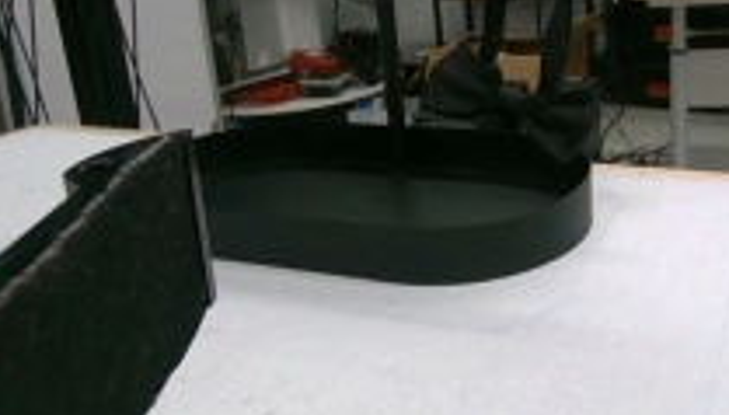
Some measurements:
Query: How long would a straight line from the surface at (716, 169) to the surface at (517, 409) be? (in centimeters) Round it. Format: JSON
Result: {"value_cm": 220}
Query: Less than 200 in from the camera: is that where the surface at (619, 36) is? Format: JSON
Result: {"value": true}
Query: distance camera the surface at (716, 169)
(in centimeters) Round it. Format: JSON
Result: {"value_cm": 220}
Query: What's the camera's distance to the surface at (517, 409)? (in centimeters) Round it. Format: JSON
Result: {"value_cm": 27}
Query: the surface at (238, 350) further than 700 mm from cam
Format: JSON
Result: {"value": false}
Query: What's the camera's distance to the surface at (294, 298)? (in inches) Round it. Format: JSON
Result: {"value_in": 15}
